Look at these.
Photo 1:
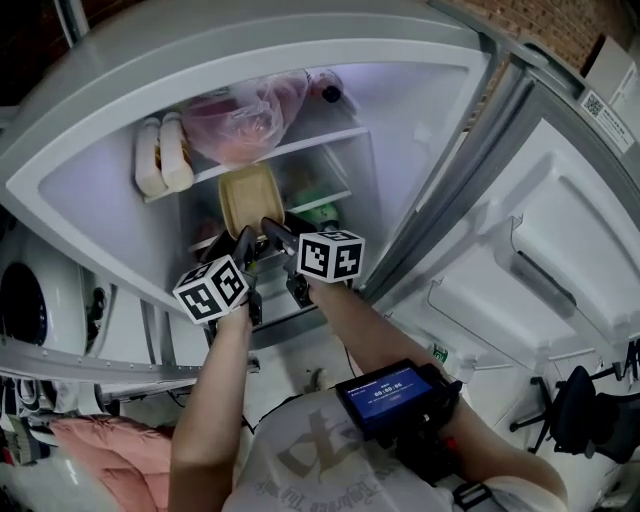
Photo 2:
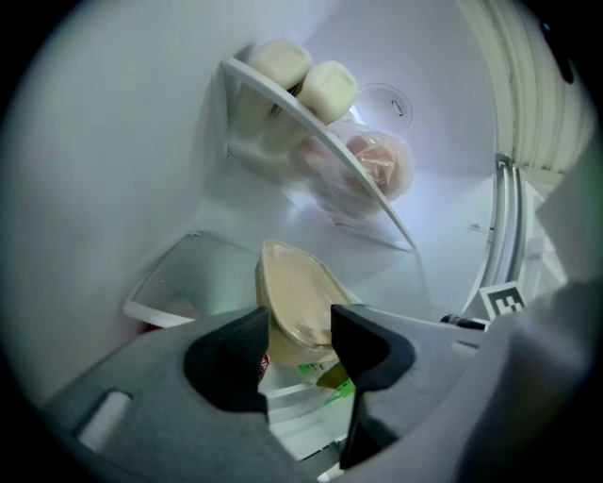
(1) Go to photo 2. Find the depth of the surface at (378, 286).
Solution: 309 millimeters
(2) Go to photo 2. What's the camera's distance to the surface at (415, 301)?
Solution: 237 millimeters
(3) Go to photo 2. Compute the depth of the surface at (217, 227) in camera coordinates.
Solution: 320 millimeters
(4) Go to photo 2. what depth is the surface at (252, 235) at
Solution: 371 millimeters
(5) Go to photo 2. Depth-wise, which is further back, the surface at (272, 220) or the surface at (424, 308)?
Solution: The surface at (272, 220)
